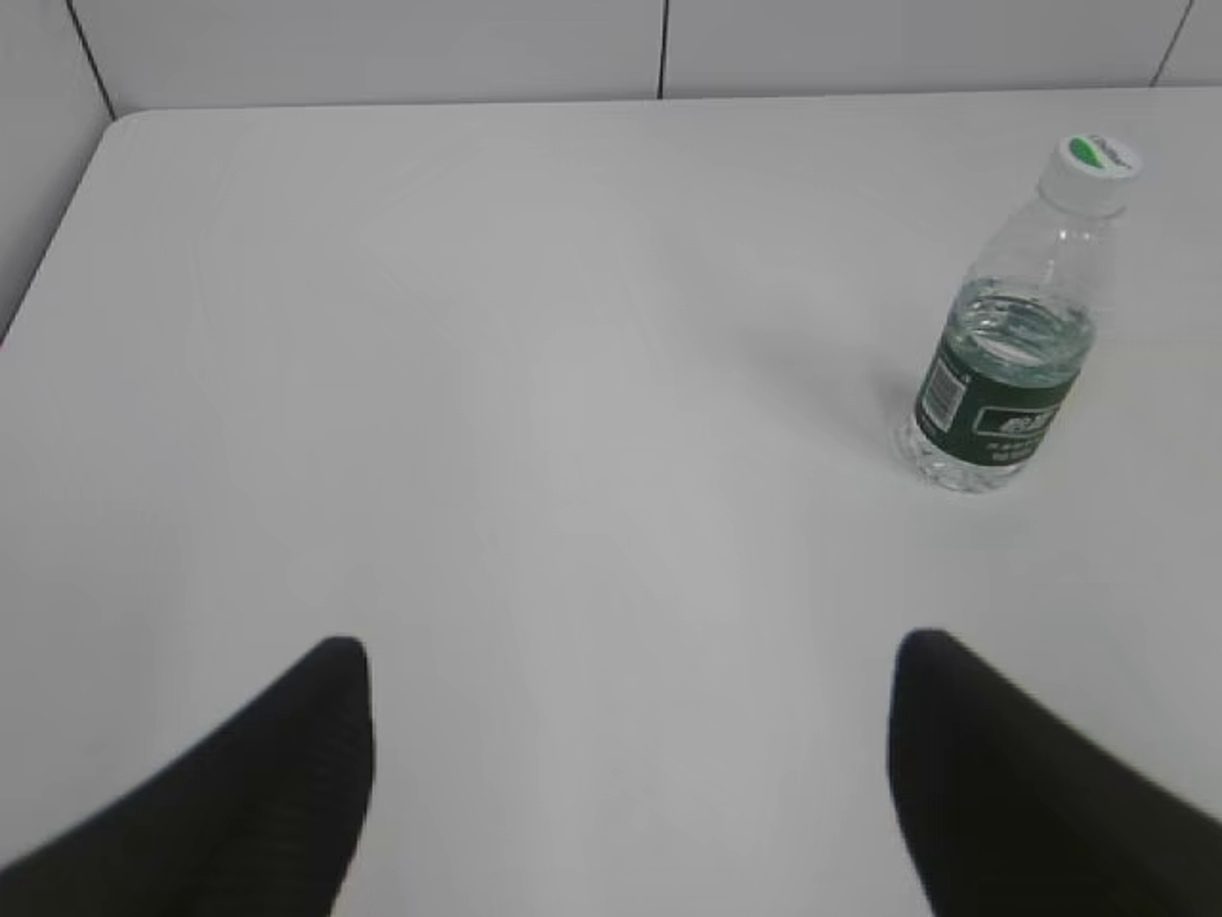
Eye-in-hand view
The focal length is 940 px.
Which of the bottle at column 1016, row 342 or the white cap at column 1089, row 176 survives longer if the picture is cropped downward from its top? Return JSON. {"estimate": "the bottle"}
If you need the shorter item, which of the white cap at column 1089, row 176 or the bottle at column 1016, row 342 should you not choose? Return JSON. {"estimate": "the bottle"}
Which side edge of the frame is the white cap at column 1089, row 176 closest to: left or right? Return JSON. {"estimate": "right"}
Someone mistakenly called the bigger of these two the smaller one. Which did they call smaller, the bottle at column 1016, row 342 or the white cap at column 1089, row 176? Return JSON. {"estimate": "the bottle"}
